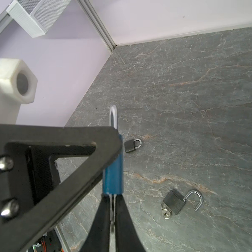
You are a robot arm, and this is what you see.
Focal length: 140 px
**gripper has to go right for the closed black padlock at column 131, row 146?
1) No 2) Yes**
2

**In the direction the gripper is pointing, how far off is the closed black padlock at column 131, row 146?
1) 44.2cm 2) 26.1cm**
2

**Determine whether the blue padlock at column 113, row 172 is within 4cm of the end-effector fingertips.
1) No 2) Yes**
2

